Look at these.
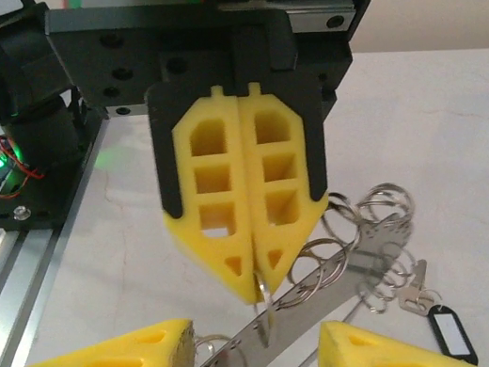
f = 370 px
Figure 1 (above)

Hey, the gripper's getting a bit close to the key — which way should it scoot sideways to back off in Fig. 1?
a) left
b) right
a) left
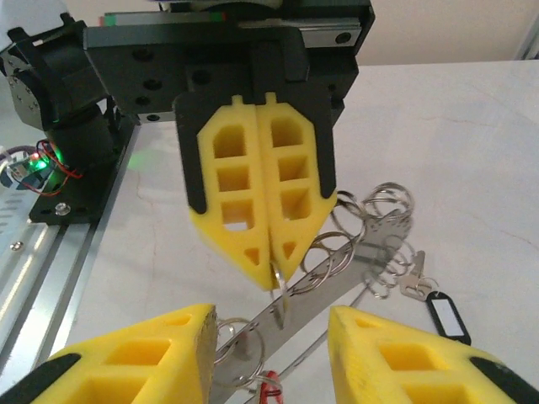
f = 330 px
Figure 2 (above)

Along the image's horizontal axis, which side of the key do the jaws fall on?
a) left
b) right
a) left
